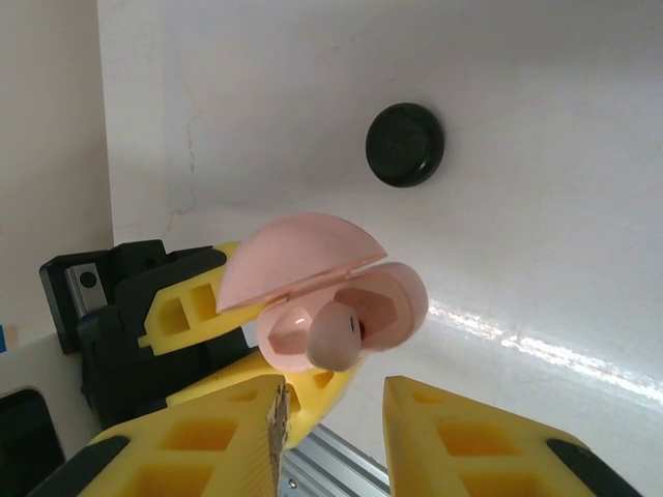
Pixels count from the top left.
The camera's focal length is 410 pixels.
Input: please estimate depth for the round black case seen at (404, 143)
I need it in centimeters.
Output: 23.4
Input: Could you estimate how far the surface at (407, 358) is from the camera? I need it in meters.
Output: 0.281
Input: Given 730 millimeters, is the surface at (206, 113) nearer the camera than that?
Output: Yep.
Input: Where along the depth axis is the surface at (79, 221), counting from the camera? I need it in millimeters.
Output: 586
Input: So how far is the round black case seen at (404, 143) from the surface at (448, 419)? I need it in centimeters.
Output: 18.9
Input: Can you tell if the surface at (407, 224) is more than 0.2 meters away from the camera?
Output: Yep.
